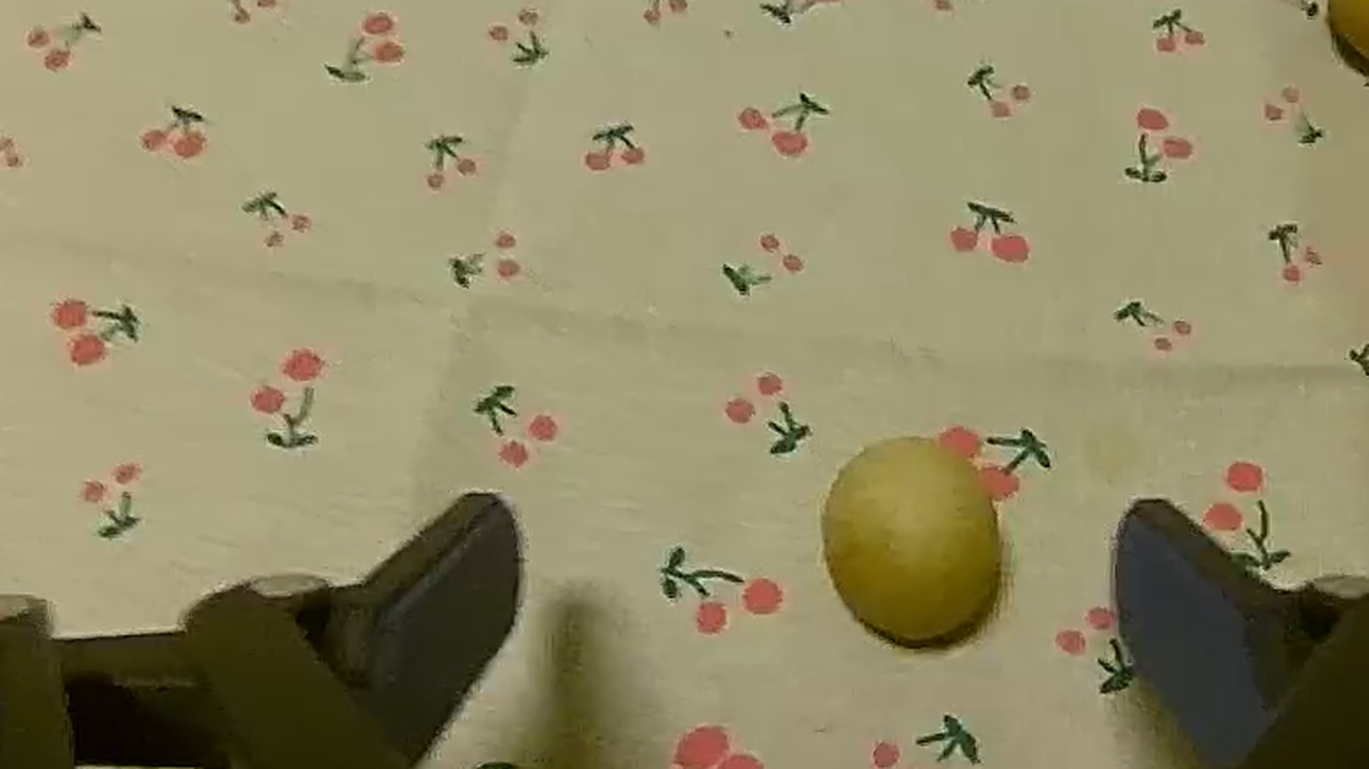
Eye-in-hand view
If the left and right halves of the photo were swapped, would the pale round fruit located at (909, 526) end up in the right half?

no

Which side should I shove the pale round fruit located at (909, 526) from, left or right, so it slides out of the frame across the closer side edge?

left

